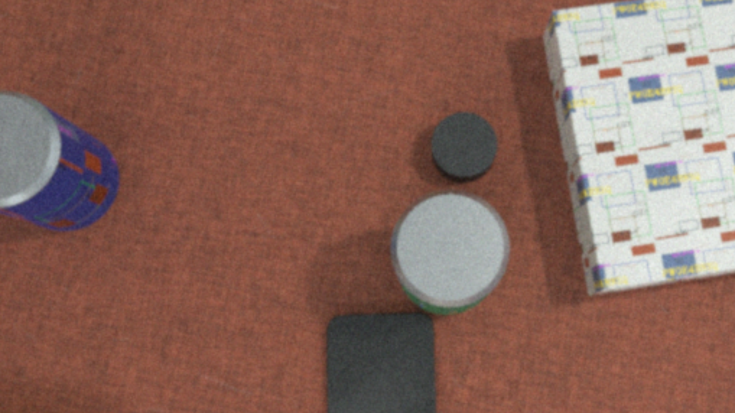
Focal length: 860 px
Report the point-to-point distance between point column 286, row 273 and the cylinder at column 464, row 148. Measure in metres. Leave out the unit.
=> 0.160
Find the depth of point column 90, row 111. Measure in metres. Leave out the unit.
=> 0.676
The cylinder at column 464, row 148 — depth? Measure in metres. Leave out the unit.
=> 0.624
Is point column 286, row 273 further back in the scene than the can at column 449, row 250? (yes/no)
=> Yes.
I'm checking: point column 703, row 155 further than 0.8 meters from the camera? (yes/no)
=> No.
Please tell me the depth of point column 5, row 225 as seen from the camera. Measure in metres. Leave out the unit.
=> 0.665
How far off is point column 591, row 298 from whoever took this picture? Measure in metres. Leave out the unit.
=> 0.624
